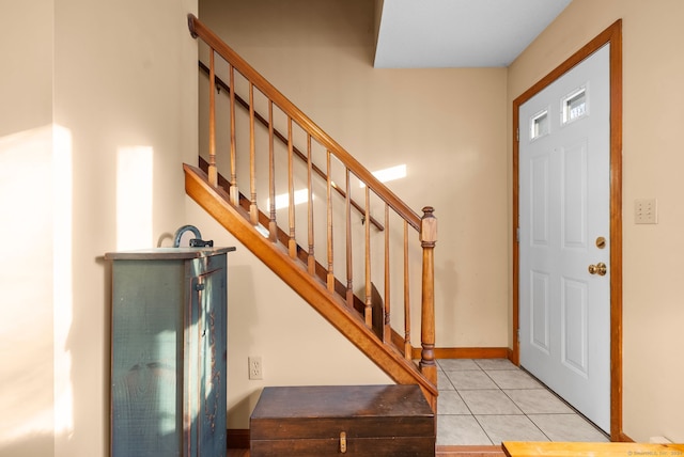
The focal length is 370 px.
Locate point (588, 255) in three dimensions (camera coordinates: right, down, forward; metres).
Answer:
(1.46, 0.16, 2.16)

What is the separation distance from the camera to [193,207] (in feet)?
6.23

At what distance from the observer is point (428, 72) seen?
319 cm

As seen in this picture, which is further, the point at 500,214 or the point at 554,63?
the point at 500,214

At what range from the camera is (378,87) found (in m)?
3.18

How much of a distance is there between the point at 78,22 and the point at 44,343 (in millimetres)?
979

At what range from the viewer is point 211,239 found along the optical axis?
74.4 inches

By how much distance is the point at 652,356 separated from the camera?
5.58 feet

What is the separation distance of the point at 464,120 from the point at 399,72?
0.71 m

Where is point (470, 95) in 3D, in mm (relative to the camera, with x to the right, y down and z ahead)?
(1130, -1167, 3205)

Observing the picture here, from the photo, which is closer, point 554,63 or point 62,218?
point 62,218

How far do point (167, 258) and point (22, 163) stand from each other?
474mm

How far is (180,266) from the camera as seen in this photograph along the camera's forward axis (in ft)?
4.20

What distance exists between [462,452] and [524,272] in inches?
63.9

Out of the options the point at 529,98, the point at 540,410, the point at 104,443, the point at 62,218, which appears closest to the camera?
the point at 62,218

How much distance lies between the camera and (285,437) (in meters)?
1.52

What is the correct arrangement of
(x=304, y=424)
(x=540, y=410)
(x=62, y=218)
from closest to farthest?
(x=62, y=218)
(x=304, y=424)
(x=540, y=410)

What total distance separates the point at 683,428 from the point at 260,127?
3.15 metres

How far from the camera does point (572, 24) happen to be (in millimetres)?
2307

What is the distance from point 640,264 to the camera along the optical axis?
177 centimetres

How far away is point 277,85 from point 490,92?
1.86m

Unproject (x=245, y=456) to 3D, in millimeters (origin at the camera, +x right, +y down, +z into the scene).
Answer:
(-482, 1138, 1822)
